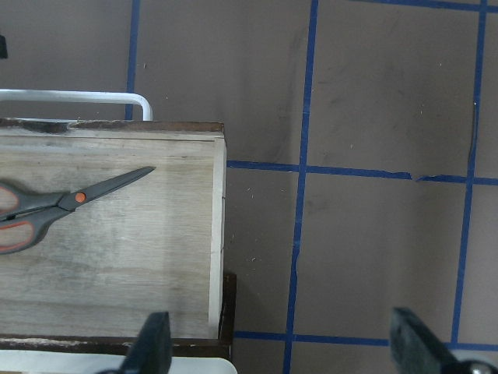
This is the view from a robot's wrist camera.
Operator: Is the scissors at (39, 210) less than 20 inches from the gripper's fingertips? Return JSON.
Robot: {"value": true}
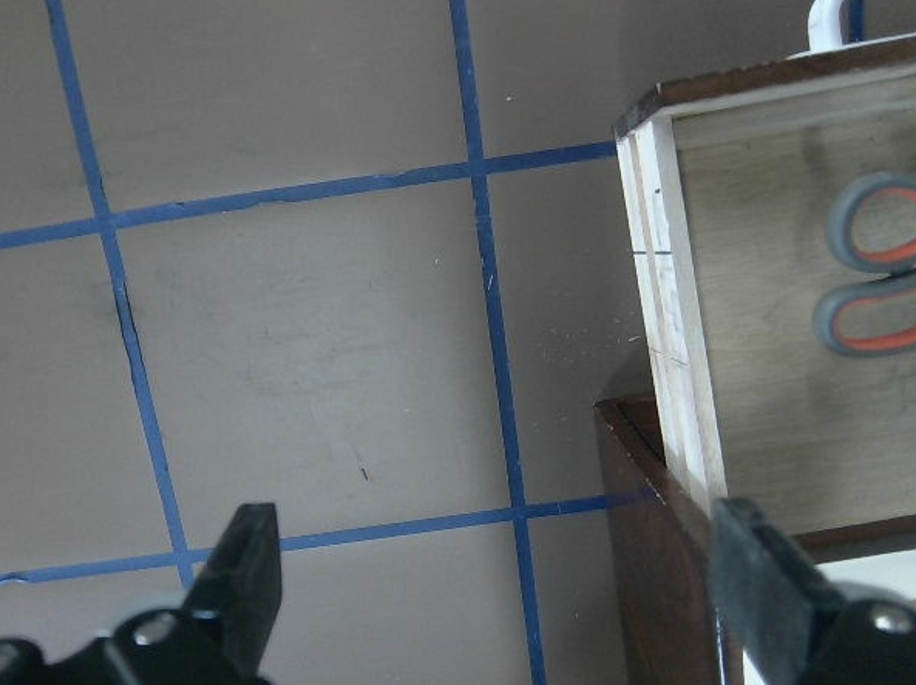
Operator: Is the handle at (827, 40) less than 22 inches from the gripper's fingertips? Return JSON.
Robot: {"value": true}
